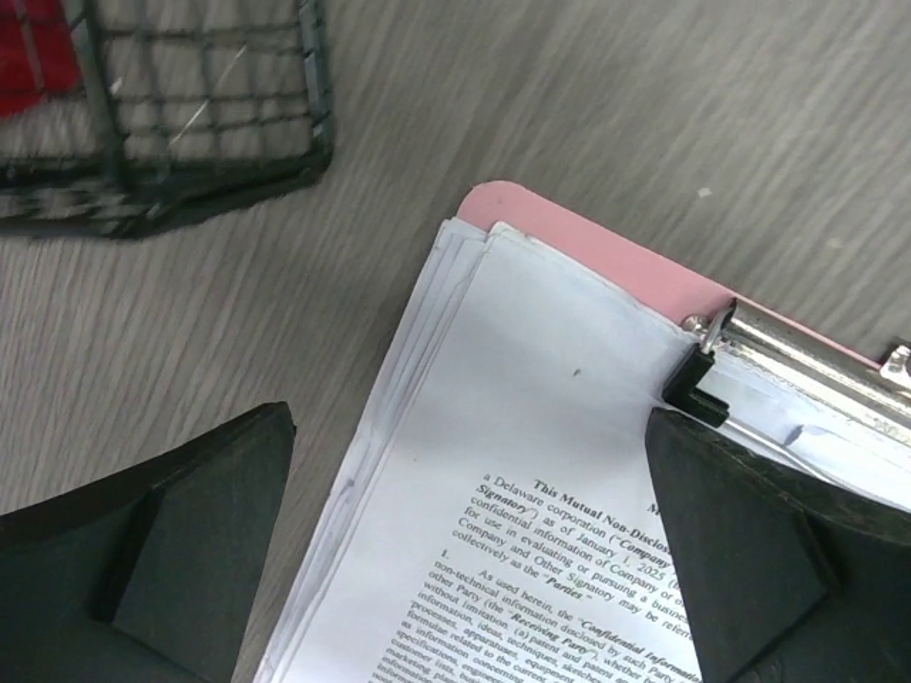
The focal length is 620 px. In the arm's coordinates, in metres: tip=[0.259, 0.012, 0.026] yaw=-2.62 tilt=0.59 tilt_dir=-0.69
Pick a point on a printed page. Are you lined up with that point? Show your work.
Printed page: at (503, 582)
Where the gripper would land: (479, 396)
Error right in the picture ≈ 0.007 m
Error up in the picture ≈ -0.060 m
Picture right, in the arm's axes = (cos(yaw), sin(yaw)) = (cos(-2.62), sin(-2.62)) = (-0.867, -0.498)
Picture up, in the arm's axes = (-sin(yaw), cos(yaw)) = (0.498, -0.867)
Move = error right × picture right + error up × picture up = 0.007 × (-0.867, -0.498) + (-0.060) × (0.498, -0.867) = (-0.036, 0.049) m
Target = tip + move = (0.259, 0.012) + (-0.036, 0.049) = (0.223, 0.061) m
Distance to move = √((-0.036)² + 0.049²) = 0.061 m
Lined up (within 0.02 m)? 0.061 ≥ 0.02, so no
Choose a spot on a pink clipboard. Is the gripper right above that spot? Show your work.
Pink clipboard: at (662, 283)
Where the gripper would land: (479, 396)
Error right in the picture ≈ 0.044 m
Error up in the picture ≈ 0.032 m
Picture right, in the arm's axes = (cos(yaw), sin(yaw)) = (cos(-2.62), sin(-2.62)) = (-0.867, -0.498)
Picture up, in the arm's axes = (-sin(yaw), cos(yaw)) = (0.498, -0.867)
Move = error right × picture right + error up × picture up = 0.044 × (-0.867, -0.498) + 0.032 × (0.498, -0.867) = (-0.022, -0.050) m
Target = tip + move = (0.259, 0.012) + (-0.022, -0.050) = (0.237, -0.038) m
Distance to move = √((-0.022)² + (-0.050)²) = 0.055 m
Lined up (within 0.02 m)? 0.055 ≥ 0.02, so no
